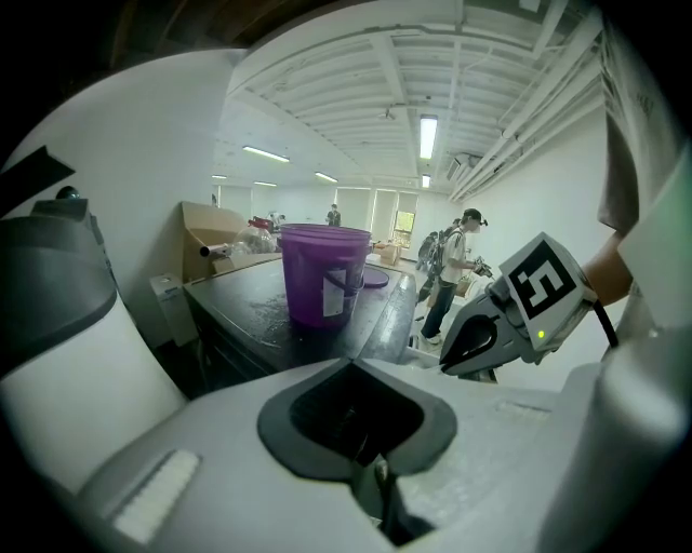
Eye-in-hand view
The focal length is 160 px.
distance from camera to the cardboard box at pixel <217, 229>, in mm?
approximately 989 mm
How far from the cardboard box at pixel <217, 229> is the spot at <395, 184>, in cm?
approximately 453.9 cm
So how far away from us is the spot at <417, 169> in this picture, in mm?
approximately 3173 mm
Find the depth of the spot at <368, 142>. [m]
approximately 2.511 m
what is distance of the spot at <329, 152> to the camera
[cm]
approximately 315.0 cm
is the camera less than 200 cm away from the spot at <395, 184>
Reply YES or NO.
NO
